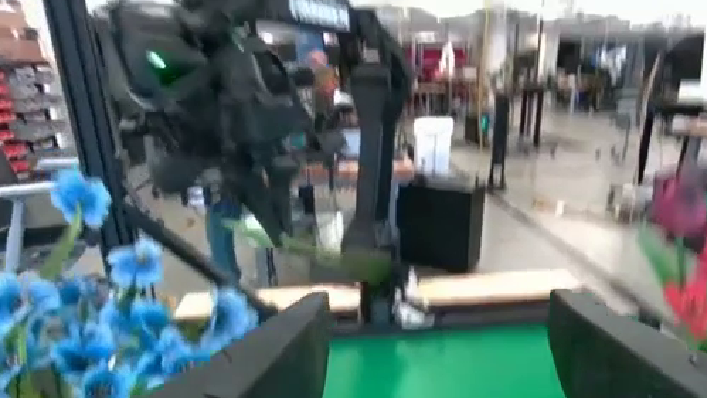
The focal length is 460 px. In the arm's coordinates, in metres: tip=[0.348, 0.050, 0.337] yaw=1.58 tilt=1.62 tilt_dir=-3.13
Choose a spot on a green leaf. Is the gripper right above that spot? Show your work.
Green leaf: pixel (55, 268)
Where the gripper would land: below the picture
Error right in the picture: about -0.194 m
Error up in the picture: about 0.131 m
Picture right, in the arm's axes = (cos(yaw), sin(yaw)) = (cos(1.58), sin(1.58)) = (-0.009, 1.000)
Picture up, in the arm's axes = (-sin(yaw), cos(yaw)) = (-1.000, -0.009)
Move = error right * picture right + error up * picture up = -0.194 * (-0.009, 1.000) + 0.131 * (-1.000, -0.009) = (-0.129, -0.195) m
Goal = tip + move = (0.348, 0.050) + (-0.129, -0.195) = (0.219, -0.145) m
Length of the move = sqrt((-0.129)^2 + (-0.195)^2) = 0.234 m
Lined up (within 0.02 m)? 0.234 >= 0.02, so no
